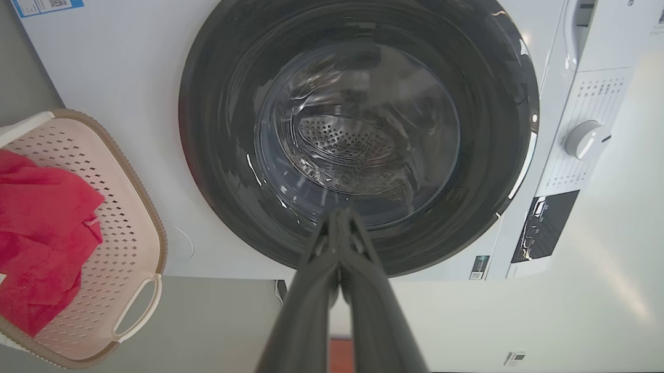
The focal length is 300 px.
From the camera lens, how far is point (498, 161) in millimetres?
410

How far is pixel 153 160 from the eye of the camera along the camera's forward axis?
50.8cm

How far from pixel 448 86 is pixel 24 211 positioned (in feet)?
1.81

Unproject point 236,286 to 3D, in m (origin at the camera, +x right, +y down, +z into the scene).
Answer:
(-0.340, 0.354, 1.088)

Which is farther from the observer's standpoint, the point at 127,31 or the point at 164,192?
the point at 164,192

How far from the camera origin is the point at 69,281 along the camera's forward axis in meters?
0.45

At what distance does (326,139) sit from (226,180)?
0.561ft

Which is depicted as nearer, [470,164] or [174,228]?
[470,164]

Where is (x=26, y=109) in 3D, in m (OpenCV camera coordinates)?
(-0.456, -0.114, 0.433)

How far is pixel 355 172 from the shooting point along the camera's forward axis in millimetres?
518

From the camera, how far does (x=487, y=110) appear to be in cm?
37.8

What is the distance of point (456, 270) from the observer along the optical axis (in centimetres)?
58.6

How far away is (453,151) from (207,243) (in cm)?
49.2

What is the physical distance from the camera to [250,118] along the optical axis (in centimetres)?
43.3

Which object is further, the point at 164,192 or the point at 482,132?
the point at 164,192

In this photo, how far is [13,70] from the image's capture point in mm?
415

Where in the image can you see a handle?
(136,310)

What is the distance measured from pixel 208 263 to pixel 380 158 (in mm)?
430
